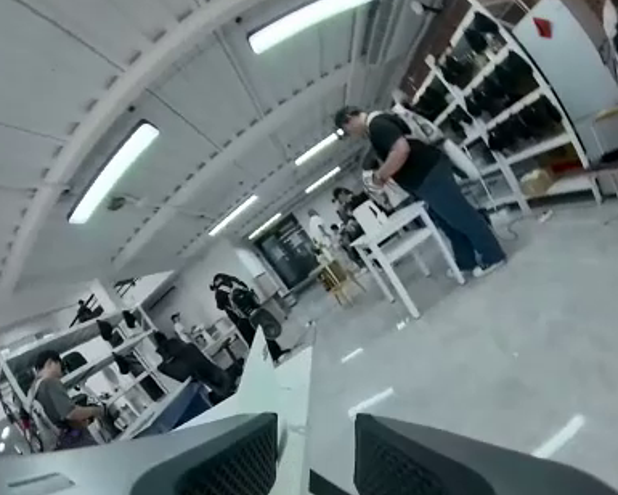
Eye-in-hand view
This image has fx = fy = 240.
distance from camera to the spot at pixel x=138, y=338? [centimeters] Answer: 270.4 cm.
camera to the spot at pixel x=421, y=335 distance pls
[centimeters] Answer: 163.8 cm.
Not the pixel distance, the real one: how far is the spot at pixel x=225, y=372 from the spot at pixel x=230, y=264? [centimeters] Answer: 322.6 cm.
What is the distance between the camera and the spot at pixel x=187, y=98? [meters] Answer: 2.225 m.
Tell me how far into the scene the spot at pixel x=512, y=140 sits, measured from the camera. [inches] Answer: 81.4 in.
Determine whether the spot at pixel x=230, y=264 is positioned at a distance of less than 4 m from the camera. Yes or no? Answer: No.
